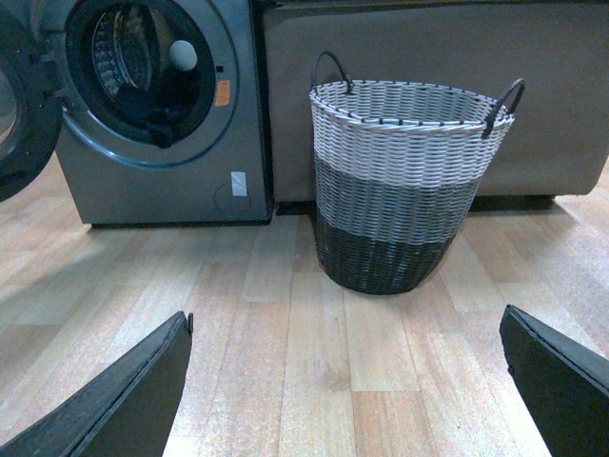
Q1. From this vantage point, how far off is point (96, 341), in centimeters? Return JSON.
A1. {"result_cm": 80.4}

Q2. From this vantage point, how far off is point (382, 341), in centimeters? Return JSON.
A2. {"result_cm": 79.3}

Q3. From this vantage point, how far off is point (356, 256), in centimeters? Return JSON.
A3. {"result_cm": 86.8}

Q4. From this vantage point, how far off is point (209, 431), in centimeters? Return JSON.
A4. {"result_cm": 62.1}

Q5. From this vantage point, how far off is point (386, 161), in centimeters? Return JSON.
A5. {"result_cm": 73.8}

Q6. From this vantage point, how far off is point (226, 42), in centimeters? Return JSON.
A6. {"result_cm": 88.8}

